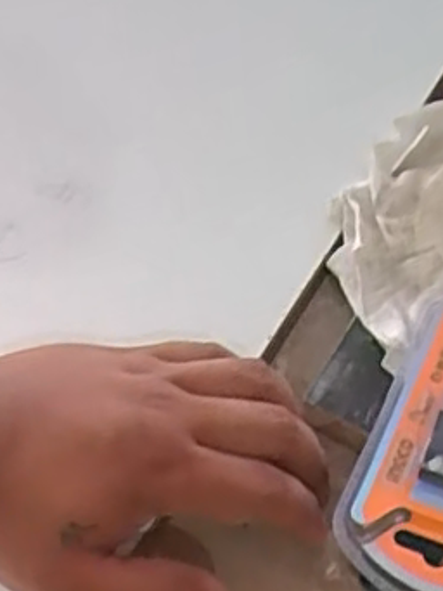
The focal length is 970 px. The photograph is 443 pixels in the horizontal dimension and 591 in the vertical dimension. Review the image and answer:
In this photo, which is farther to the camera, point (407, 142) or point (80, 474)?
point (407, 142)

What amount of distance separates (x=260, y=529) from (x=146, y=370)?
0.08 metres

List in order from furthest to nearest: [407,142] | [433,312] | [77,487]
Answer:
[407,142] > [433,312] > [77,487]

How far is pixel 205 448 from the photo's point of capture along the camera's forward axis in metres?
0.34

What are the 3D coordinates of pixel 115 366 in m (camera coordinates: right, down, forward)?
(-0.040, 0.027, 0.367)

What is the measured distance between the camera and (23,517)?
12.78 inches

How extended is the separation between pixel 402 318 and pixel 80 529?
0.17 m

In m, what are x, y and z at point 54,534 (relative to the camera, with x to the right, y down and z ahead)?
(-0.056, 0.080, 0.325)

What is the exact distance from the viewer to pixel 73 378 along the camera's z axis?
359mm

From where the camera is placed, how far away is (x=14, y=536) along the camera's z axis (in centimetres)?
32.4

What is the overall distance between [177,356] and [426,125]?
17.6 centimetres

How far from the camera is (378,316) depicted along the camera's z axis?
0.41 metres

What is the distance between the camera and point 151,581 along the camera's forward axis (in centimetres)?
33.5

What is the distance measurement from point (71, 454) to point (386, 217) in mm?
182

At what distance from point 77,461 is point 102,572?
39mm

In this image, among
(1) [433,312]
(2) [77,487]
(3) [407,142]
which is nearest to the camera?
(2) [77,487]

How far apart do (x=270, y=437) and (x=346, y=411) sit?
0.05 meters

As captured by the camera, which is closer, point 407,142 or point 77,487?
point 77,487

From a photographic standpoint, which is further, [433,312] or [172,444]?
[433,312]

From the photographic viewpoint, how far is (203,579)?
344 mm

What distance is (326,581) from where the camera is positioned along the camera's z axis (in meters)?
0.38

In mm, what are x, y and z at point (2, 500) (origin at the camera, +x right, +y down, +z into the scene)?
(-73, 69, 325)

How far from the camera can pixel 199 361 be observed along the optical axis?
1.217 feet
